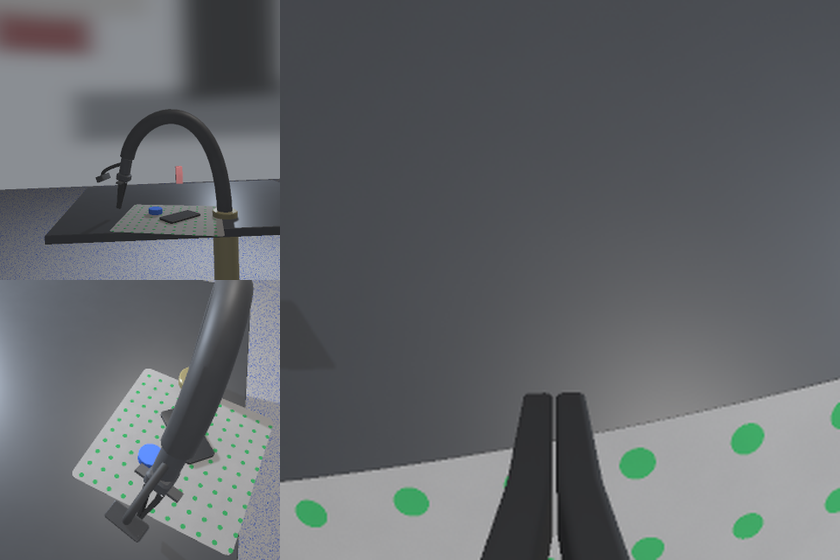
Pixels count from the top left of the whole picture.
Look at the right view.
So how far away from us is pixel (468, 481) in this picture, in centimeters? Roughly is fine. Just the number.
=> 15
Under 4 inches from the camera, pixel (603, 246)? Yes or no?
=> No
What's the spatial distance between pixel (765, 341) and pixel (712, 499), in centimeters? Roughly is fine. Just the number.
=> 5
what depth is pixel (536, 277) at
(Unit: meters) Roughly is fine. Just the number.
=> 0.14
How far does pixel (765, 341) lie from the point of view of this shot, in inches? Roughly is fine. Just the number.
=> 6
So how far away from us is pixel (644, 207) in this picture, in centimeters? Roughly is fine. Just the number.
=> 14
